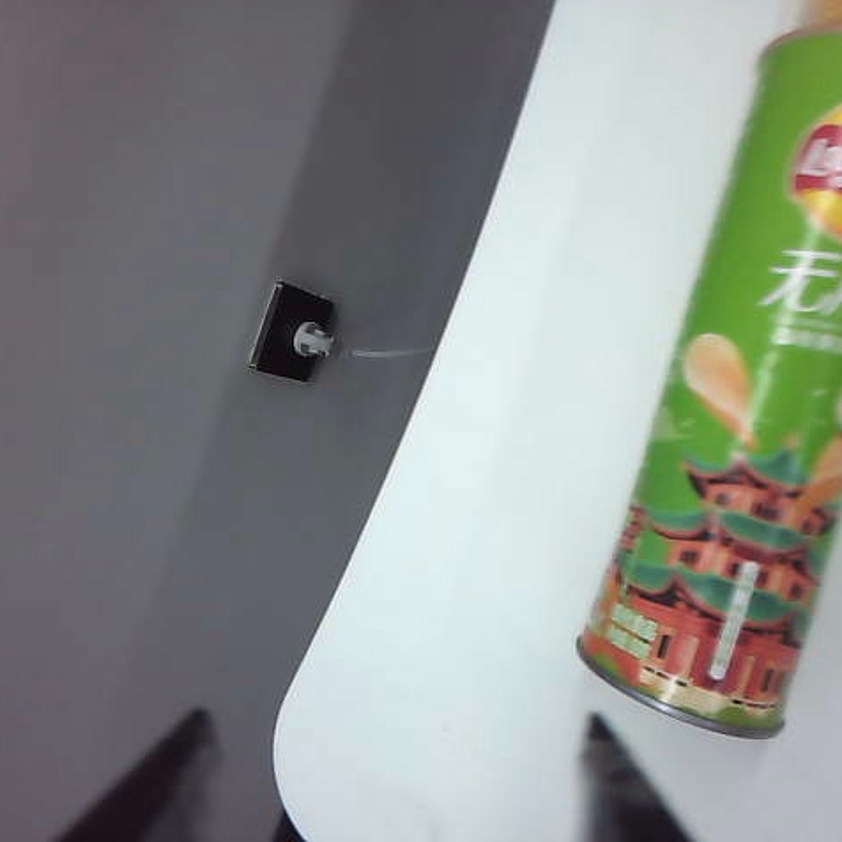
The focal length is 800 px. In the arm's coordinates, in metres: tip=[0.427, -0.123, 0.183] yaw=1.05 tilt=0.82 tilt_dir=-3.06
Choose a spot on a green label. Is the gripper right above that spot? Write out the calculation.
Green label: pixel (803, 292)
Going straight down, the gripper lands at: (730, 627)
Gap right in the picture: about 0.023 m
Gap up in the picture: about 0.097 m
Picture right, in the arm's axes = (cos(yaw), sin(yaw)) = (cos(1.05), sin(1.05)) = (0.498, 0.867)
Picture up, in the arm's axes = (-sin(yaw), cos(yaw)) = (-0.867, 0.498)
Move = gap right * picture right + gap up * picture up = 0.023 * (0.498, 0.867) + 0.097 * (-0.867, 0.498) = (-0.073, 0.068) m
New position = tip + move = (0.427, -0.123) + (-0.073, 0.068) = (0.354, -0.055) m
Distance to move = sqrt((-0.073)^2 + 0.068^2) = 0.100 m
Lined up (within 0.02 m)? 0.100 >= 0.02, so no
